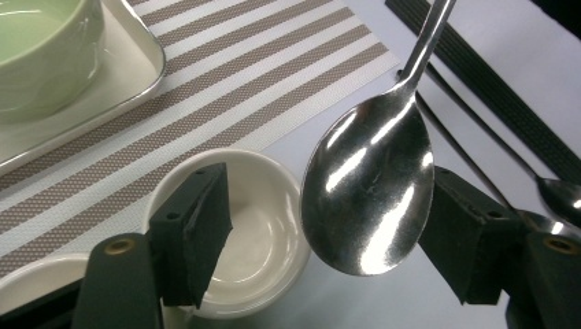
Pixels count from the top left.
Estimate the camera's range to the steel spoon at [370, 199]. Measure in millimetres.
It's 73 mm away.
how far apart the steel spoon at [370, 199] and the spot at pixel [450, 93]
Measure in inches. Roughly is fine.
Around 9 in, point to point.
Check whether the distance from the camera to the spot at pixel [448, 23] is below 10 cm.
no
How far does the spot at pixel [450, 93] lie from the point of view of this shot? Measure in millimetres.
That's 248 mm.
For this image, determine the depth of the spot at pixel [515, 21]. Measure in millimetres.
301 mm, roughly.
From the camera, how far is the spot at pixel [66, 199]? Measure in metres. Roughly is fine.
The spot at pixel [66, 199] sits about 0.17 m away.
